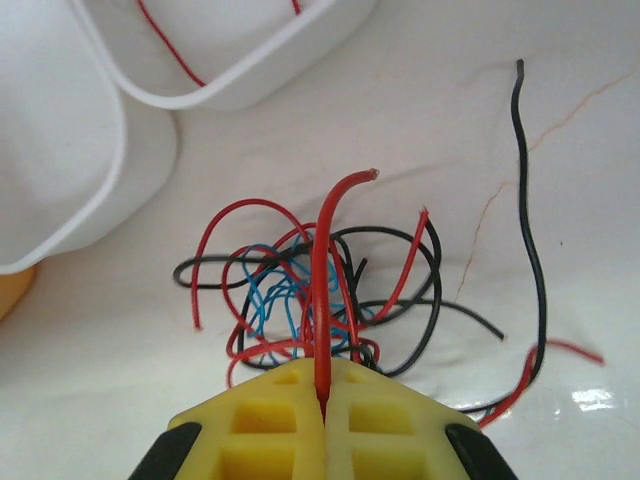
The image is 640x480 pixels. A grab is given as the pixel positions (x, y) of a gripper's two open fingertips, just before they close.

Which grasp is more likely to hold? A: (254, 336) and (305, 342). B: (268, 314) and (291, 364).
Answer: B

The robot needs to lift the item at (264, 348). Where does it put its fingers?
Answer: [[263, 323], [279, 361]]

